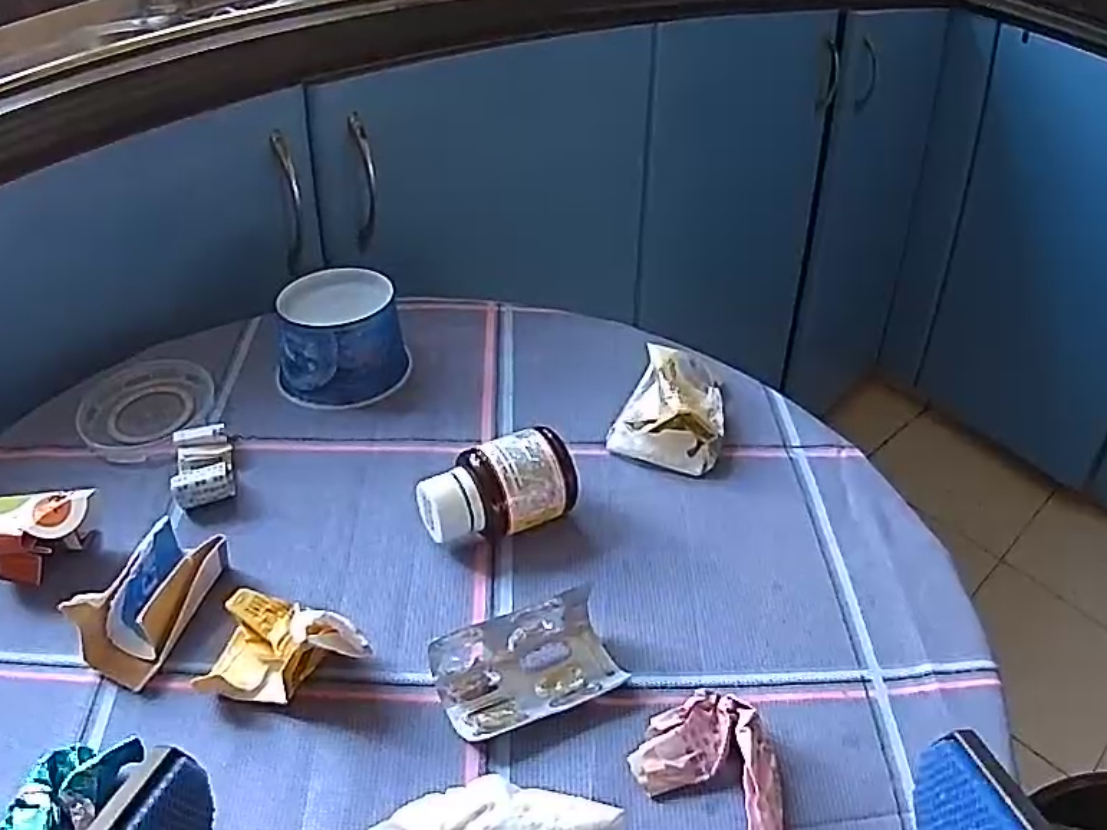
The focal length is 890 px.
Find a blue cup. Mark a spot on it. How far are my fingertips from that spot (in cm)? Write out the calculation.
Where the fingertips would meet: at (569, 739), depth ≈ 12.9 cm
Blue cup: at (342, 342), depth ≈ 48.0 cm
Ahead = object depth − fingertip depth = 48.0 − 12.9 = 35.1 cm
Right of the fingertips ≈ -12.4 cm
Down from the fingertips ≈ -12.2 cm
Straight-line distance = √(ahead² + right² + down²) = √(35.1² + (-12.4)² + (-12.2)²) = 39.2 cm
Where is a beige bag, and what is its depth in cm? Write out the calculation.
Position in the image: (672, 409)
Edges: (630, 396), (725, 430)
Size in the image = √((725 − 630)² + (430 − 396)²) = 101 px
Actual size ≈ 5.5 cm
Depth = focal length × actual size / size in the image = 890 × 5.5 / 101 = 48.5 cm
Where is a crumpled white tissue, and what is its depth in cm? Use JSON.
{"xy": [484, 829], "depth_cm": 27.0}
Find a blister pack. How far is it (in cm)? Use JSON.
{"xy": [529, 664], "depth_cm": 36.2}
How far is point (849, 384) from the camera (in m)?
1.53
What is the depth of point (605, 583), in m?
0.41
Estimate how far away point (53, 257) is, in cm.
49.4
